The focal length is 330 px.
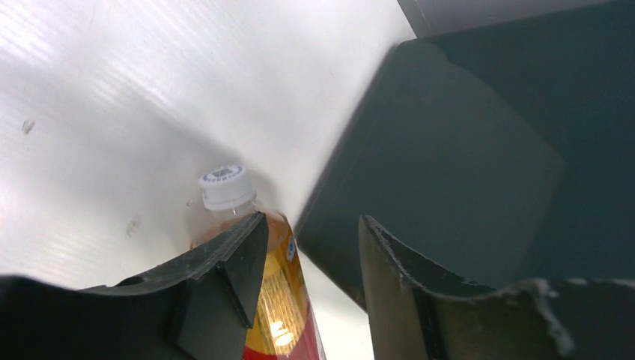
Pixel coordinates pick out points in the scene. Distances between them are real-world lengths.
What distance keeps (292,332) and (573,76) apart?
8.76 inches

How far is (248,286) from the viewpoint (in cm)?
11.5

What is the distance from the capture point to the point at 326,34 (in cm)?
25.3

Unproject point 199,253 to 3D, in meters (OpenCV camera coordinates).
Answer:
(-0.036, 0.020, 0.094)

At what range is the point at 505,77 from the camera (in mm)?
197

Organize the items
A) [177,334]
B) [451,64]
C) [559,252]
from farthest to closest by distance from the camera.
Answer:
[451,64] → [559,252] → [177,334]

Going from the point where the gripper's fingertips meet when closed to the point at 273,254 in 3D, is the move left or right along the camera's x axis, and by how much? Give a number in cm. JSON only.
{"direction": "left", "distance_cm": 2.4}

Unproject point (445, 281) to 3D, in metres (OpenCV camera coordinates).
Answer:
(0.028, 0.022, 0.073)

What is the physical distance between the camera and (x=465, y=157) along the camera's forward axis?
0.191 m

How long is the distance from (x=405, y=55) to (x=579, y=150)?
0.160 m

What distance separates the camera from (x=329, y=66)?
0.262 meters

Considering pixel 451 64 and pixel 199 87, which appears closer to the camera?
pixel 199 87

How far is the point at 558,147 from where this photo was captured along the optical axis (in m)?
0.158

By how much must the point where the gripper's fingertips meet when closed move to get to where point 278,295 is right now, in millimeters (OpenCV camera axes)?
(-22, 53, 53)

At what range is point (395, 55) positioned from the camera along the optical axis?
0.924 feet

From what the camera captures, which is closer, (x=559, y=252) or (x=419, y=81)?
(x=559, y=252)

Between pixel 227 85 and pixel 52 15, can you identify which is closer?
pixel 52 15

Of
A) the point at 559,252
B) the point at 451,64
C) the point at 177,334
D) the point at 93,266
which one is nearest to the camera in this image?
the point at 177,334

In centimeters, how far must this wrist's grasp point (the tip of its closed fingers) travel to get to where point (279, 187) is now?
11.7

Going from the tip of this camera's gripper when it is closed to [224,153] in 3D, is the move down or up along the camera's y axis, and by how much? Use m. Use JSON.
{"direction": "up", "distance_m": 0.038}

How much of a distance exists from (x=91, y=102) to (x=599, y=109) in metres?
0.259

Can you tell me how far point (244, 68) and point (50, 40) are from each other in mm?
103

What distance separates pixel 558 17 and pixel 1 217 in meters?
0.326

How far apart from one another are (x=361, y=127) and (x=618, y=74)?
0.527 feet

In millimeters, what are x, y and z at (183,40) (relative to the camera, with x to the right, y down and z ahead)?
(-83, -87, 195)

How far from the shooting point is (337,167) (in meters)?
0.270

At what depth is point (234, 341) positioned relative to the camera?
100 mm
